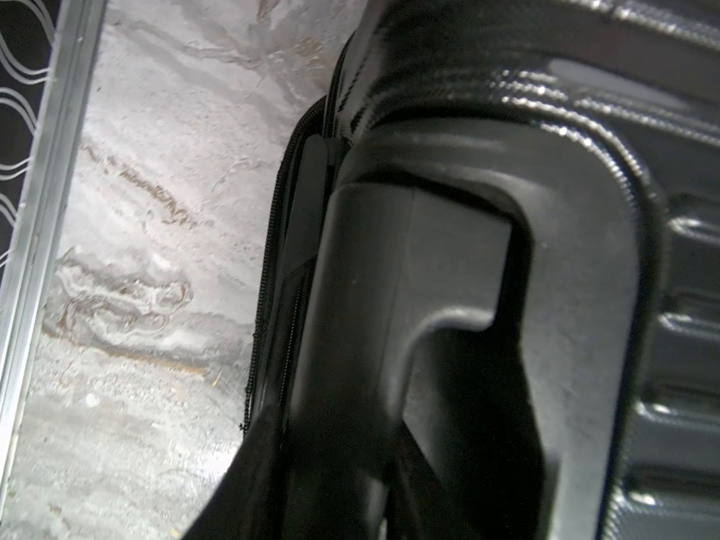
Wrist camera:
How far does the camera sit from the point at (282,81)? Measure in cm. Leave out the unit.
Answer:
25.7
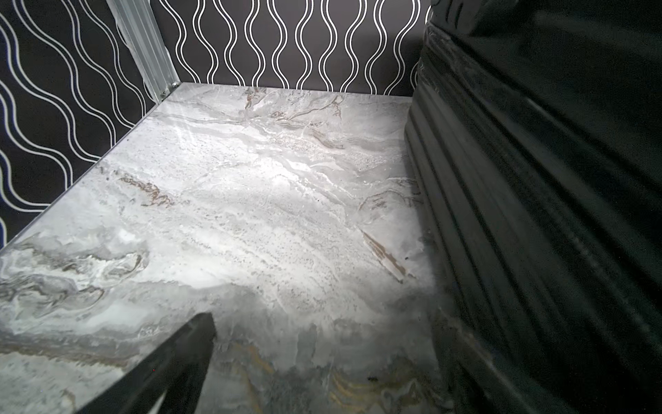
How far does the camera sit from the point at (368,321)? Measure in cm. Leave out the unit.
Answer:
15.7
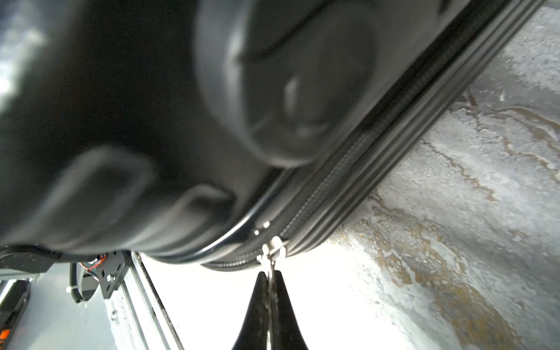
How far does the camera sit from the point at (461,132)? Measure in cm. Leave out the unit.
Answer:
14.6
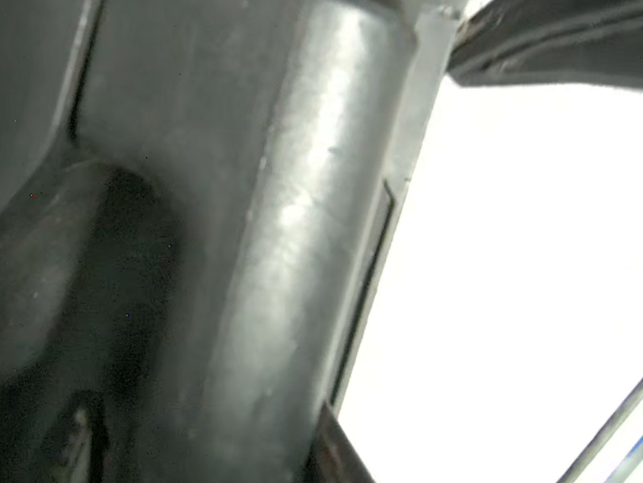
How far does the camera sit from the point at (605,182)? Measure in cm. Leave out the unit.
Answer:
29.7
